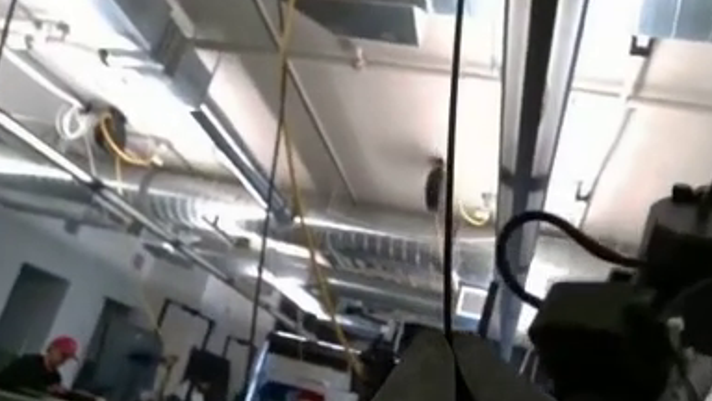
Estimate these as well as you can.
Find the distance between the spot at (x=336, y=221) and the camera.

Its depth is about 4.62 m.

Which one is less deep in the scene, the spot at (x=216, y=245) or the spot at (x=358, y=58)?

Should be the spot at (x=358, y=58).

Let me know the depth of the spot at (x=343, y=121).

That's 3.83 m.

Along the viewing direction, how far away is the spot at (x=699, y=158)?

It's about 3.27 m away.

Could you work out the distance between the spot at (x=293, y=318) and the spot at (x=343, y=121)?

Approximately 1.80 m.

